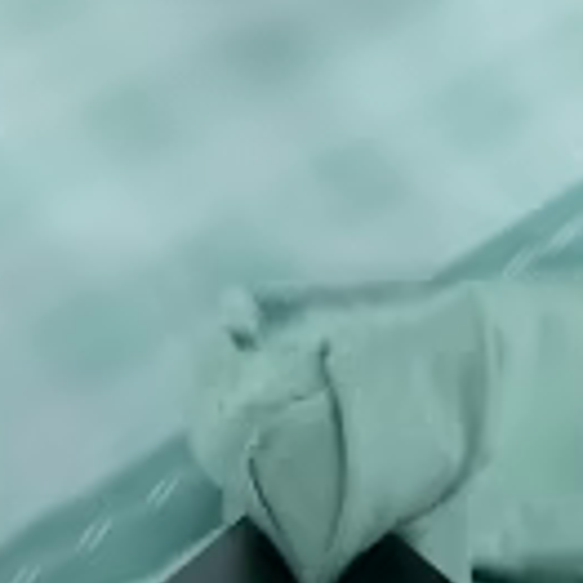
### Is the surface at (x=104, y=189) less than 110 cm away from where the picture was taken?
Yes

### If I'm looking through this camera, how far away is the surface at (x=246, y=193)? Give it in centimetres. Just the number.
49.5

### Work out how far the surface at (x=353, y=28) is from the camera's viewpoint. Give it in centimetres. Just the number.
52.7

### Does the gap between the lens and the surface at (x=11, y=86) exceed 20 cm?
Yes

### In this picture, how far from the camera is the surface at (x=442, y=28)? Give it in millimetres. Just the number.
538

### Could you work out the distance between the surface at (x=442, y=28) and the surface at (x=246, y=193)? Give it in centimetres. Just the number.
13.5

